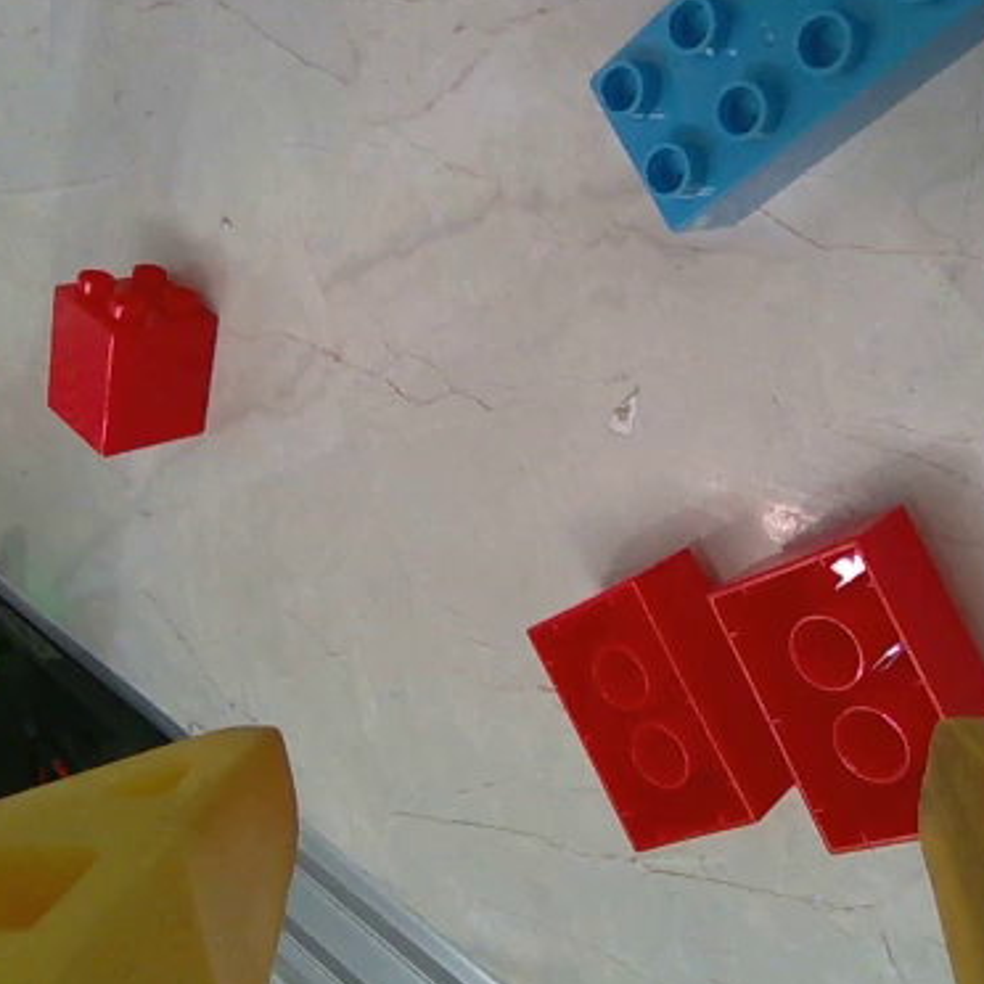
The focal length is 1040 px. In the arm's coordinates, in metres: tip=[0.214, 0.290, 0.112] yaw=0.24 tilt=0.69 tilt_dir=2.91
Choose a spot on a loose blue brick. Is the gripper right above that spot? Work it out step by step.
Loose blue brick: pixel (813, 11)
Where the gripper would land: (963, 516)
Offset right in the picture ≈ -0.016 m
Offset up in the picture ≈ 0.078 m
Picture right, in the arm's axes = (cos(yaw), sin(yaw)) = (cos(0.24), sin(0.24)) = (0.971, 0.238)
Picture up, in the arm's axes = (-sin(yaw), cos(yaw)) = (-0.238, 0.971)
Move = offset right × picture right + offset up × picture up = -0.016 × (0.971, 0.238) + 0.078 × (-0.238, 0.971) = (-0.034, 0.072) m
New position = tip + move = (0.214, 0.290) + (-0.034, 0.072) = (0.180, 0.362) m
Length of the move = √((-0.034)² + 0.072²) = 0.080 m
Lined up (within 0.02 m)? 0.080 ≥ 0.02, so no
